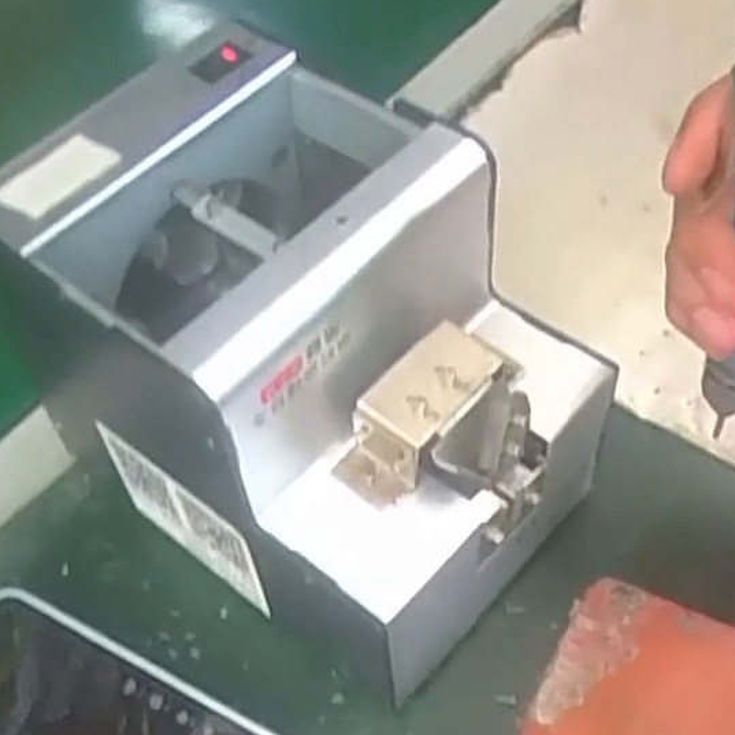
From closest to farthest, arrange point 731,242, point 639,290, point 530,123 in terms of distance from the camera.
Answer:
point 731,242
point 639,290
point 530,123

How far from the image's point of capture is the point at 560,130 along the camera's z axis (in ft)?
1.827

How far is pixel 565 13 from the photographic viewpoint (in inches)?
23.69

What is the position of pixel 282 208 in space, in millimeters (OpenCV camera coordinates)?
(-32, -59, 390)

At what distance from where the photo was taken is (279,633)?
0.376m

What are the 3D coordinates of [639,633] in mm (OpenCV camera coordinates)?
(89, 86, 325)

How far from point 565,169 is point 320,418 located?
0.256m

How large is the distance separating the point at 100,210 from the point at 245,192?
0.218ft

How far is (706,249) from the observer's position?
0.988 feet

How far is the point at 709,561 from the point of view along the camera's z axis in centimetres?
39.3

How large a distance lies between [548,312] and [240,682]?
0.215 metres

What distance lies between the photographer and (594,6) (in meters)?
0.609

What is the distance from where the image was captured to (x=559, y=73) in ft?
1.927

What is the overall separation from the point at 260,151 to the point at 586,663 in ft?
0.686

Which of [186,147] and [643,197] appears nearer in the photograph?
[186,147]

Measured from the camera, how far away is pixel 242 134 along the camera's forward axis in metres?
0.357

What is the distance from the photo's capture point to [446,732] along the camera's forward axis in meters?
0.349

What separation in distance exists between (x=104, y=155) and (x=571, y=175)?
27.1 cm

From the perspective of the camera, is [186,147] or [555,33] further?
[555,33]

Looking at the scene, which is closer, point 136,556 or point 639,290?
point 136,556

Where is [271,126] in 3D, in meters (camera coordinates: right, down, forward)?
(-0.034, -0.084, 0.365)

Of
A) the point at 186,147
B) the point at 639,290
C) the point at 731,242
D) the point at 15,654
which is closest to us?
the point at 731,242

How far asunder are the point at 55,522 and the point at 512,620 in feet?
0.619
